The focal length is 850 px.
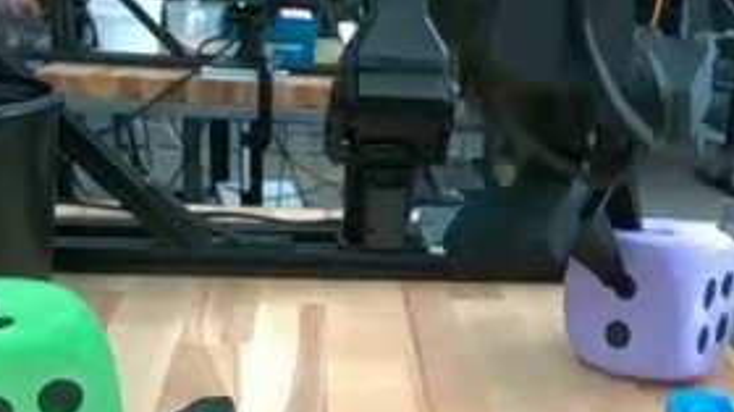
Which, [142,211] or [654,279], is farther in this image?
[142,211]

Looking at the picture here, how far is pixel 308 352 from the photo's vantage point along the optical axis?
50.4 centimetres

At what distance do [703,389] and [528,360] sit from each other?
4.08 inches

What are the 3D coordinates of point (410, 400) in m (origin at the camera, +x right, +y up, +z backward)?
(0.024, -0.104, -0.450)

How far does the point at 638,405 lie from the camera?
17.90 inches

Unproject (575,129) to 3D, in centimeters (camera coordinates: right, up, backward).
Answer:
(9.8, 3.5, -39.8)

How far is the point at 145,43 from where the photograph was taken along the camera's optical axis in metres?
1.715

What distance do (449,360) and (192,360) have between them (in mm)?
148

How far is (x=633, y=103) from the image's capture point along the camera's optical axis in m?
0.385

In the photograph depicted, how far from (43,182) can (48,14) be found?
51.08 inches

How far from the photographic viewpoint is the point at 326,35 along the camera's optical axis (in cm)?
191.9

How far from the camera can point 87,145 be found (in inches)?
23.54

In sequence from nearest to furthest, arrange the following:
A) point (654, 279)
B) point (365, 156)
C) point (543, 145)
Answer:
point (543, 145)
point (654, 279)
point (365, 156)

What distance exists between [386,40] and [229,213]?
0.242m

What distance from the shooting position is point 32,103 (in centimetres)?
48.0

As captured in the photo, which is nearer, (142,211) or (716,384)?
(716,384)

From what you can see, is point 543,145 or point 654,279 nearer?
point 543,145

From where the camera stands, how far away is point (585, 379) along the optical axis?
0.482m

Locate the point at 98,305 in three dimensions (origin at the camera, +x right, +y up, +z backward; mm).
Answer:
(-171, -65, -558)

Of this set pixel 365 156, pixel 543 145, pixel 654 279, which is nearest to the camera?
pixel 543 145

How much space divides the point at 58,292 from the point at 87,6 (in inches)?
61.39

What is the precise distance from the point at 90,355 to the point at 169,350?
163 millimetres

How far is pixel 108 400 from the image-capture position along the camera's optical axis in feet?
1.138
